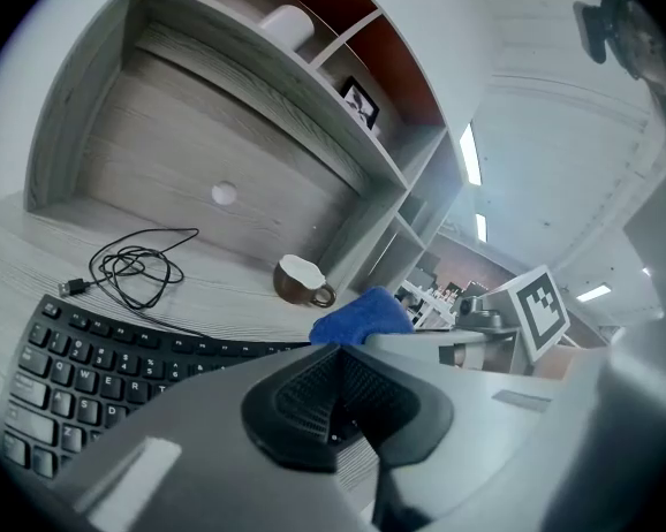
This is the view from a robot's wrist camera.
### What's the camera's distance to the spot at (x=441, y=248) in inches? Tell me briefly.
Estimated at 191.9 in.

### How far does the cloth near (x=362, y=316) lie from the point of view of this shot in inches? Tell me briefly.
6.5 in, roughly.

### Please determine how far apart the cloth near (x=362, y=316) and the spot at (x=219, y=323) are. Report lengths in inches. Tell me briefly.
About 6.8 in, straight-line.

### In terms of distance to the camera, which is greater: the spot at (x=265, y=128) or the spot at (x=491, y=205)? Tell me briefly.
That's the spot at (x=491, y=205).

